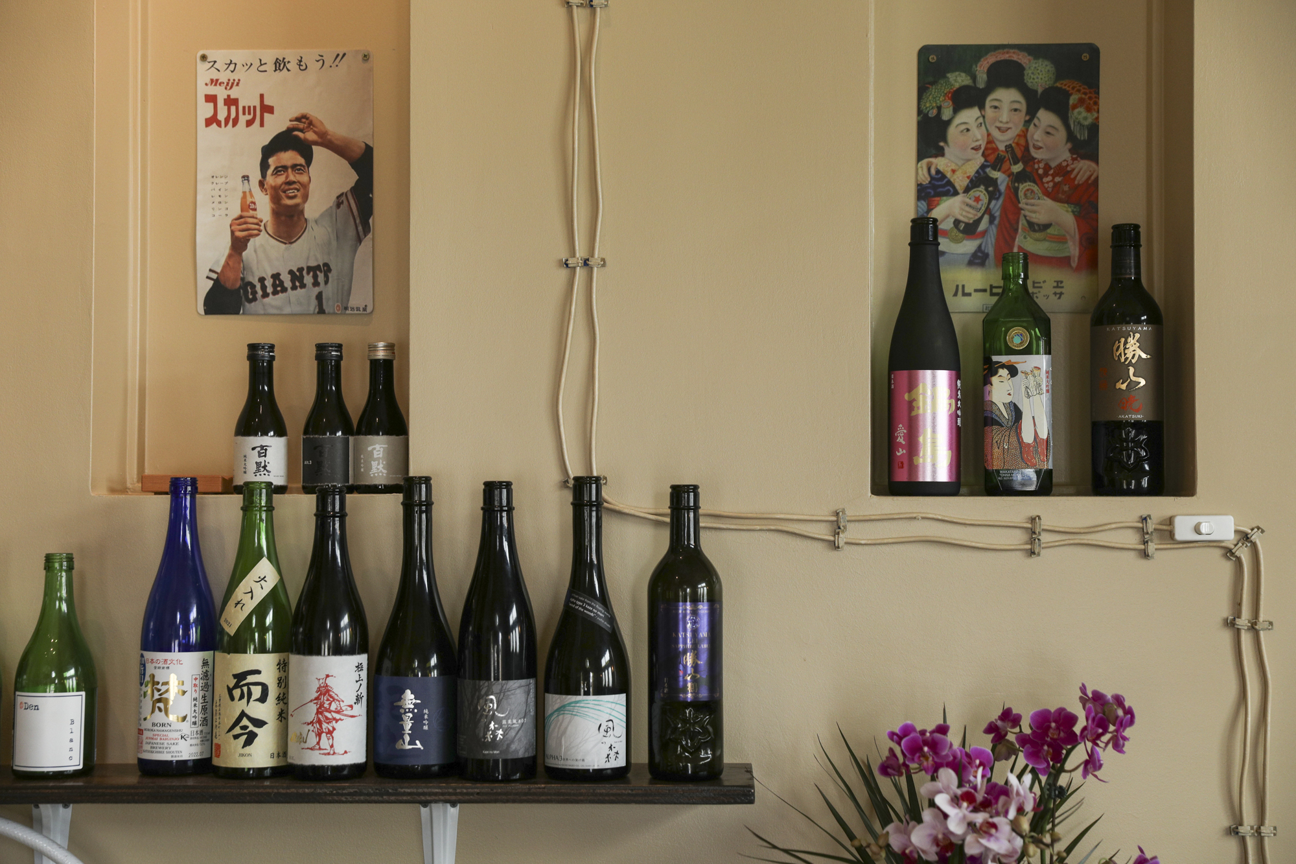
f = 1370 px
Kindly provide the distance between the dark purple bottle with embossed design at column 684, row 654 and the green bottle with geisha illustration label at column 1017, row 389.
a. 0.2 m
b. 0.5 m
c. 0.7 m
d. 0.3 m
b. 0.5 m
depth from camera for the vintage japanese poster at column 1011, row 169
a. 1.6 m
b. 3.1 m
a. 1.6 m
Please report the distance between the lens and the dark purple bottle with embossed design at column 684, row 654.
a. 0.7 m
b. 2.9 m
c. 1.4 m
c. 1.4 m
Camera-to-pixel column 555, row 161 range?
a. 1.0 m
b. 0.5 m
c. 0.7 m
d. 1.5 m
d. 1.5 m
Distance of the sake bottle at column 177, row 651 from the lens?
a. 0.9 m
b. 1.4 m
c. 2.3 m
d. 3.6 m
b. 1.4 m
Estimate the camera's range to the green bottle with geisha illustration label at column 1017, row 389.
a. 1.5 m
b. 2.8 m
a. 1.5 m
